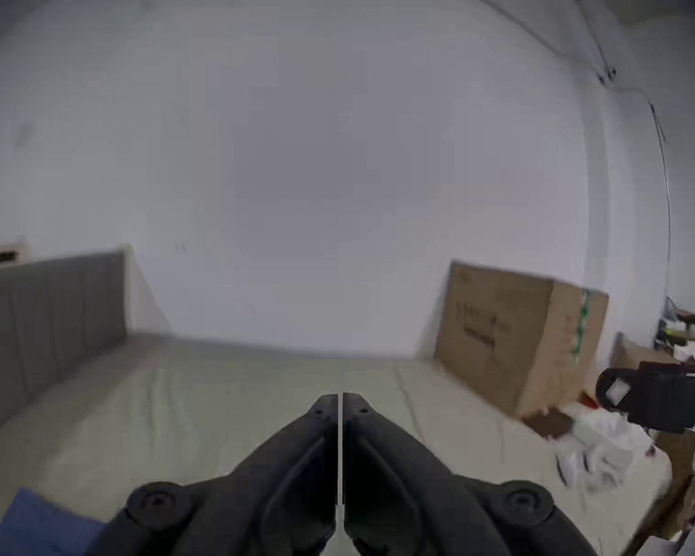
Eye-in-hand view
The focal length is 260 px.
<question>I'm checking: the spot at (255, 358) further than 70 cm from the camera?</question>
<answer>yes</answer>
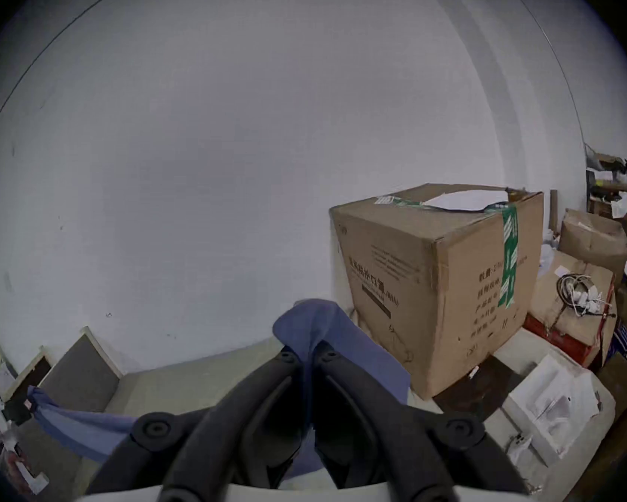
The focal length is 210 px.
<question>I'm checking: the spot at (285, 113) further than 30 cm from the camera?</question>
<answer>yes</answer>
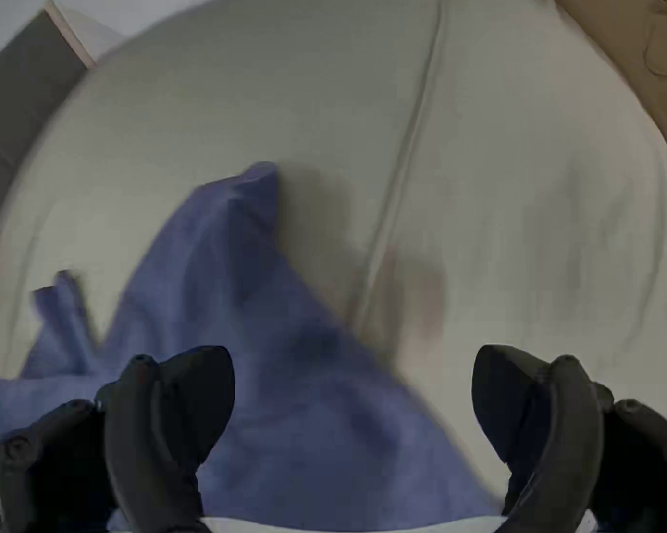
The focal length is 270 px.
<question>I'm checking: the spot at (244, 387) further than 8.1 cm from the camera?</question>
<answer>yes</answer>
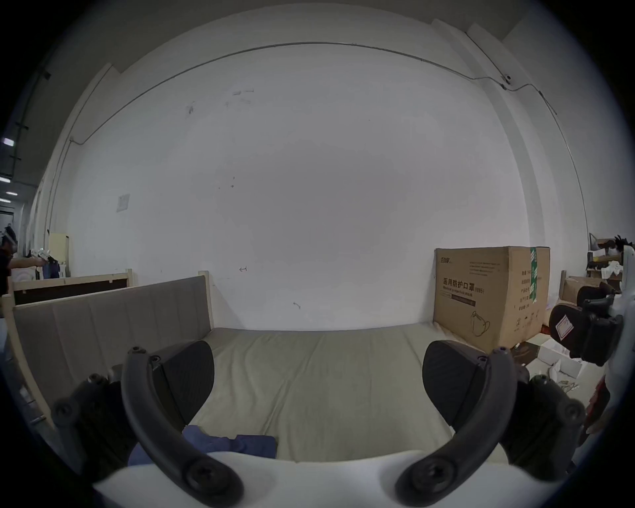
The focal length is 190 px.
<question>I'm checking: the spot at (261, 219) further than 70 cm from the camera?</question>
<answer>yes</answer>
